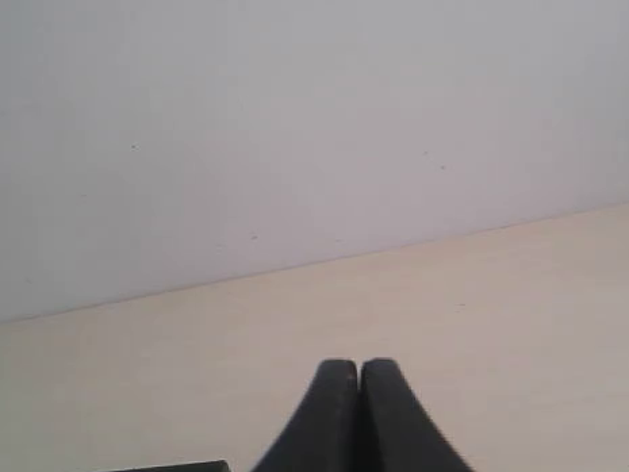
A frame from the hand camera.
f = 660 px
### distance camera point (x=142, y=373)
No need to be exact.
The depth is 57 cm.

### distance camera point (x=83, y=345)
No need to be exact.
The depth is 64 cm.

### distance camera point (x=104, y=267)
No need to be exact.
The depth is 66 cm.

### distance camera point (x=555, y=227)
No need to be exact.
The depth is 64 cm.

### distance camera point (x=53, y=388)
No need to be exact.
The depth is 59 cm.

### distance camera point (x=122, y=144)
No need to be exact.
The depth is 60 cm.

